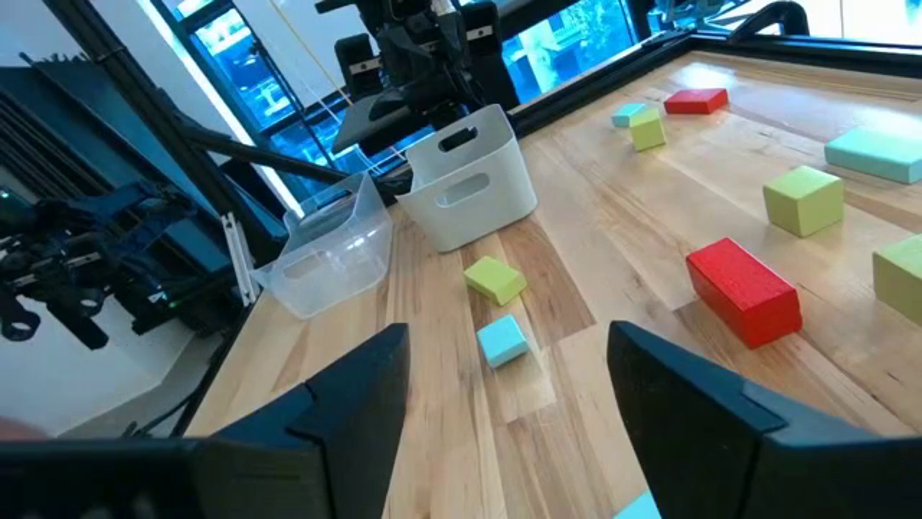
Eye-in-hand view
(1) how much the gripper must go left-right, up-down and front-back for touching the teal block at (882, 153), in mm? Say it as you would aloud.
Solution: Two hundred sixty-six millimetres to the right, then thirteen millimetres up, then two hundred twenty-two millimetres forward
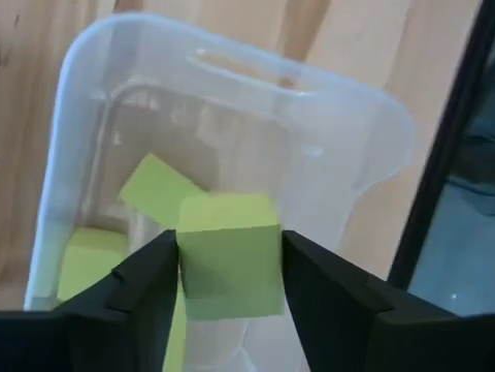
(2) how much the gripper must go left-right, up-down and front-back for touching the yellow-green block at (228, 226), in mm? Say it as you would aloud.
Solution: Three millimetres to the left, then fourteen millimetres up, then twelve millimetres back
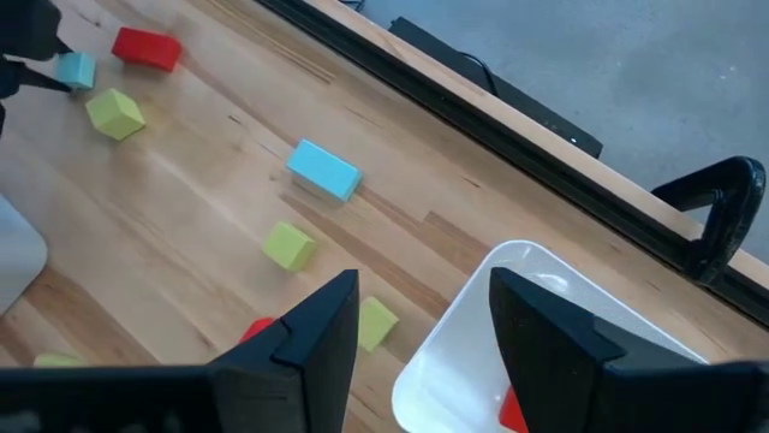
(3) how much the gripper must go left-right, up-down and front-back for touching the white tray at (452, 384), in mm? Say it as you would aloud.
Solution: Thirty-seven millimetres to the right, then one hundred eighty-one millimetres down, then one hundred fifty millimetres forward
